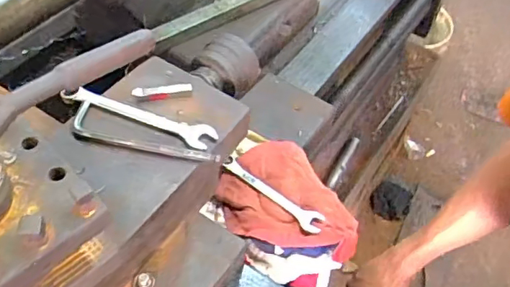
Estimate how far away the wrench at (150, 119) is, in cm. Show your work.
Edge pixels: (59, 94), (216, 140)
Physical size parallel to the image plane ≈ 16.8 cm
Size in pixels = √((216 - 59)² + (140 - 94)²) = 164 px
Focal length ≈ 530 px
Depth = focal length × physical size / size in pixels = 530 × 16.8 / 164 = 54.3 cm
